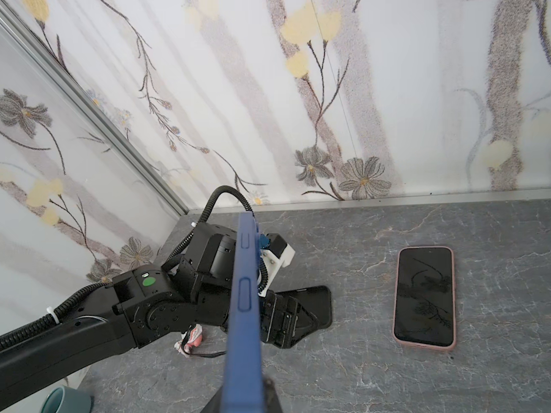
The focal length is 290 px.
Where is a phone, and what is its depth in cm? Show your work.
Position in the image: (425, 281)
Edges: (424, 246), (424, 346)
Apparent span = 346 − 246 = 100 px
Actual span ≈ 14.8 cm
Depth = focal length × actual span ÷ apparent span = 290 × 14.8 ÷ 100 = 42.9 cm
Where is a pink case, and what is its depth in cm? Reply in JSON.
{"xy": [405, 343], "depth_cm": 39.7}
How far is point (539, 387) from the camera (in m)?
0.31
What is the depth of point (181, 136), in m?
0.72
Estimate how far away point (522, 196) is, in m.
0.44
